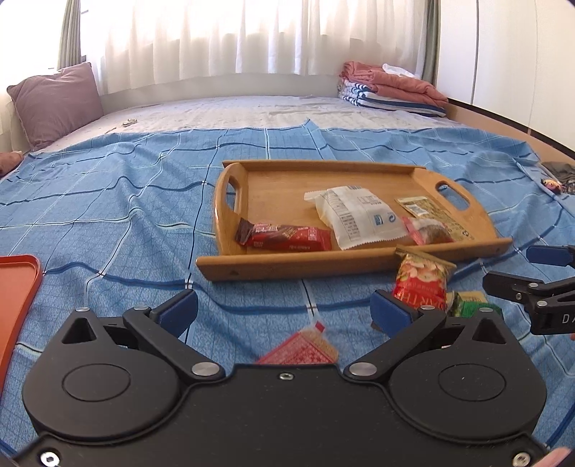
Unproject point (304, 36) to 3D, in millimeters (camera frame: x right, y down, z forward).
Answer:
(107, -1101, 1268)

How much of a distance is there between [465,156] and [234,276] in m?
0.735

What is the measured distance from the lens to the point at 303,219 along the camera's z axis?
1.035 ft

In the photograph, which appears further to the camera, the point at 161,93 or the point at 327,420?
the point at 161,93

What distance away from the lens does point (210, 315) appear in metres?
0.186

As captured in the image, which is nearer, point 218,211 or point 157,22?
point 218,211

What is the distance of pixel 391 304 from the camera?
109 millimetres

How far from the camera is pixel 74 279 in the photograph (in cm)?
19.9

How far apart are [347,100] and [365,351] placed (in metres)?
1.518

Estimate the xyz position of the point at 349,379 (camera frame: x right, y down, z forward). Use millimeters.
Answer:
(15, 37, 57)

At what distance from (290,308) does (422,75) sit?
1947 mm

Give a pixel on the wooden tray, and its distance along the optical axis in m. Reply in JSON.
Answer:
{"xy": [306, 267], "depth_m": 0.232}

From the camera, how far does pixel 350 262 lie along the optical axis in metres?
0.233

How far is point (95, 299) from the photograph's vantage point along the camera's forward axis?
0.178 m

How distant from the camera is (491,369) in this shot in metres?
0.048

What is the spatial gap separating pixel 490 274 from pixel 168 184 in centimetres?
42.7

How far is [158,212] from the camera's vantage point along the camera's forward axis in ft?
1.035

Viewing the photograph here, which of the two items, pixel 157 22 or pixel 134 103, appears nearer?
pixel 157 22
